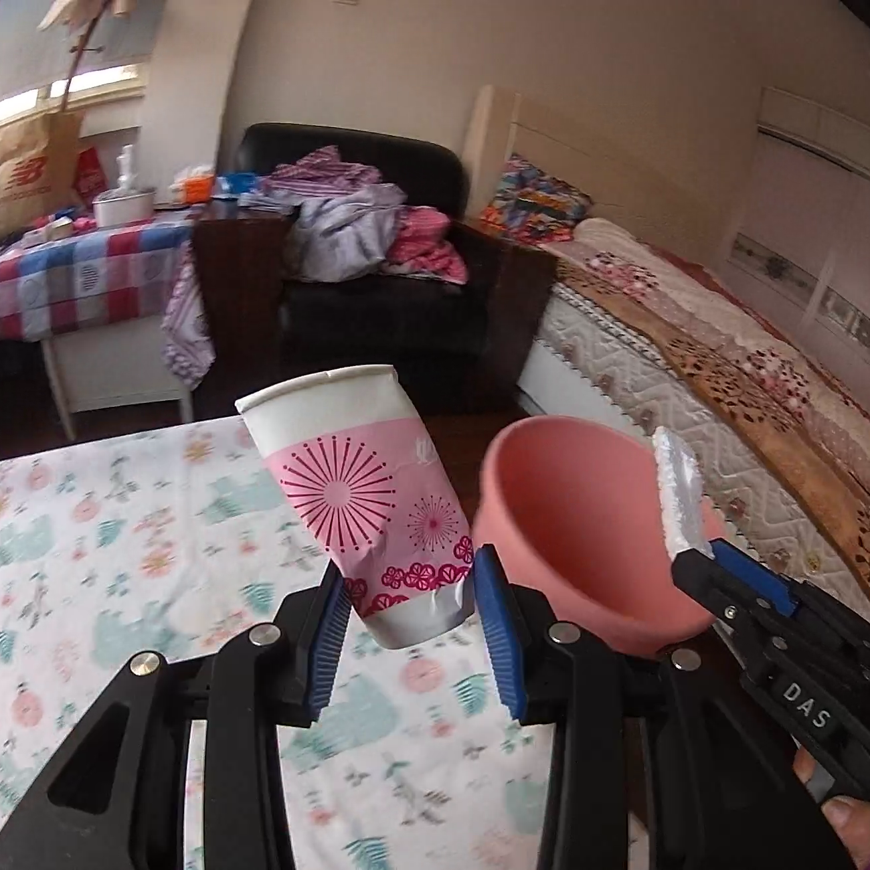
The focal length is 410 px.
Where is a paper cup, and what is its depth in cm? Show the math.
Location: (343, 439)
Edges: (309, 375), (441, 633)
Size in pixels = √((441 - 309)² + (633 - 375)²) = 290 px
Physical size ≈ 8.5 cm
Distance from the camera = focal length · physical size / size in pixels = 410 · 8.5 / 290 = 12.0 cm
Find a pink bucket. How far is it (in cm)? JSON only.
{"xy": [570, 508], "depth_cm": 41.3}
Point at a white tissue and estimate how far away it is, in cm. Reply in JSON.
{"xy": [678, 466], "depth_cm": 19.8}
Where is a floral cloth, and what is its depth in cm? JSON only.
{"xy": [157, 545], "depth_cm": 22.0}
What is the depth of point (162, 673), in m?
0.062
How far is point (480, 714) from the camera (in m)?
0.185
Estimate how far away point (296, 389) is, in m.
0.114
